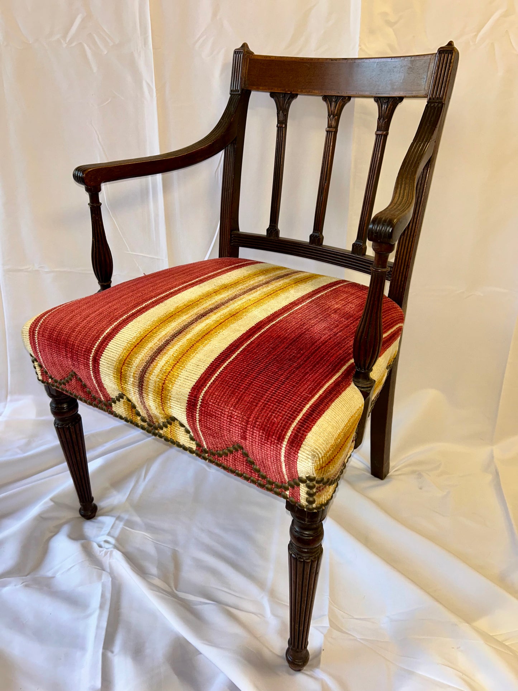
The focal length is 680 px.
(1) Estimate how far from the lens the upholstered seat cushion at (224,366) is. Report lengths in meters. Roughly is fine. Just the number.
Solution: 0.94
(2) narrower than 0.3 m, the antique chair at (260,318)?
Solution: no
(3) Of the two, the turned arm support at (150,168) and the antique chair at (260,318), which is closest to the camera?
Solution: antique chair
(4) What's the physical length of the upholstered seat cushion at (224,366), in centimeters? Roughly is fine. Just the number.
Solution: 51
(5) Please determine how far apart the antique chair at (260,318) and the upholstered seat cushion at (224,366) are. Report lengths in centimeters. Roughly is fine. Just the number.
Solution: 13
